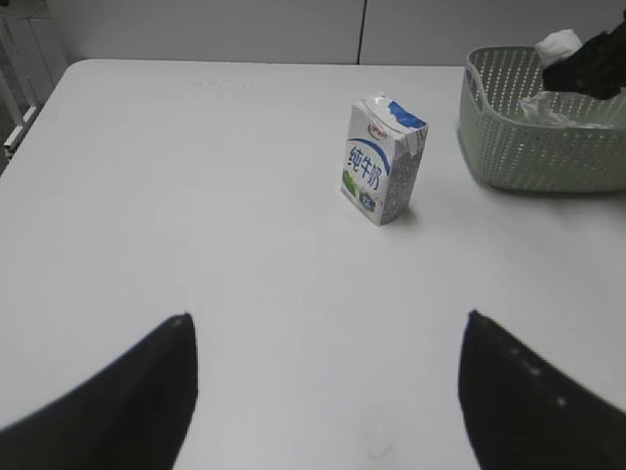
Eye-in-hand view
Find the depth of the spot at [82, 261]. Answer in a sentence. That's 44 centimetres.
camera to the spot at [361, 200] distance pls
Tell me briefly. Looks like 48 centimetres.
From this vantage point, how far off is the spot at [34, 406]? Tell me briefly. About 34 centimetres from the camera.
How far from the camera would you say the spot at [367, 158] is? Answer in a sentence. That's 45 centimetres.
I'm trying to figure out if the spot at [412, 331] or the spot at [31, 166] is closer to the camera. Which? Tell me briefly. The spot at [412, 331], I think.
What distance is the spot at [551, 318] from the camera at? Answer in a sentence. It's roughly 42 centimetres from the lens.
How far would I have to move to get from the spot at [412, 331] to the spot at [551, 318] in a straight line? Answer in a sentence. I get 12 centimetres.
